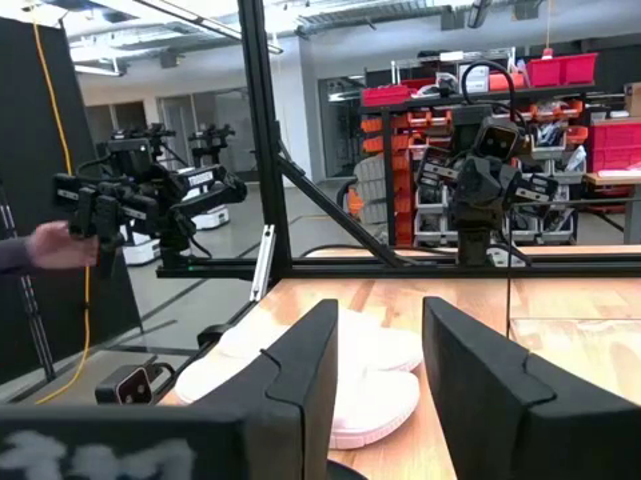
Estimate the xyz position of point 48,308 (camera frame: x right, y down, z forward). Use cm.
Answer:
(-141.5, 35.9, 228.0)

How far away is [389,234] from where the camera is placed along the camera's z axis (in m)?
2.78

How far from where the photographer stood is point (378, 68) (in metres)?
5.18

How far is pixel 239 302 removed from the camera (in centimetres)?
299.4

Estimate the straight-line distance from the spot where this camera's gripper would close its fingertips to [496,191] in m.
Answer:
0.47

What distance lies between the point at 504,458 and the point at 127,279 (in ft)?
9.30

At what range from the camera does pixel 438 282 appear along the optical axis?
735 millimetres

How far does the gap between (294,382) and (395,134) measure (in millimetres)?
2692

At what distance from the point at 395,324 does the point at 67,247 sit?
0.50 meters

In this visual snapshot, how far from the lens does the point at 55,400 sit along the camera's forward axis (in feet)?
6.72

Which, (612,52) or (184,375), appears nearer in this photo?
(184,375)

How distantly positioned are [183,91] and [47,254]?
17.001 feet

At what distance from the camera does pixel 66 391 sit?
2.14 m

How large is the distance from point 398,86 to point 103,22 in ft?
13.45

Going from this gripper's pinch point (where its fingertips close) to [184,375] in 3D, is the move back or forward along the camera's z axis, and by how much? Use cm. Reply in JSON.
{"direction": "forward", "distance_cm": 35.4}

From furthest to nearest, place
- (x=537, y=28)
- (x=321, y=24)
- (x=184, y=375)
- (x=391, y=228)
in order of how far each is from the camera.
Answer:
1. (x=321, y=24)
2. (x=537, y=28)
3. (x=391, y=228)
4. (x=184, y=375)

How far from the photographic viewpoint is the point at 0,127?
2.06m

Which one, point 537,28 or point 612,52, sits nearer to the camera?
point 612,52

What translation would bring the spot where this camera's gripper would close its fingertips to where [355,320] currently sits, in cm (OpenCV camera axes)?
(2.7, 7.5, 39.1)

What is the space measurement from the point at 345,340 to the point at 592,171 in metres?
2.30

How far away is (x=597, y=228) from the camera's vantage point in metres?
3.35

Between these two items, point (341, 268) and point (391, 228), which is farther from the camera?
point (391, 228)

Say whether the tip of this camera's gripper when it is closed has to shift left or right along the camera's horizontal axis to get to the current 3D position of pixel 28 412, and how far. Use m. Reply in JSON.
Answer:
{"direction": "left", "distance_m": 0.038}

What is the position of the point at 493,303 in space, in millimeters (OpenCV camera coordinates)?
(258, 94, 630)

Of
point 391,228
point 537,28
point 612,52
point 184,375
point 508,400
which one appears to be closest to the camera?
point 508,400

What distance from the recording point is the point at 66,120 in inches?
90.79

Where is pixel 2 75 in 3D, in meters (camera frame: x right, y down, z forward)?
(-1.486, -0.771, 2.045)
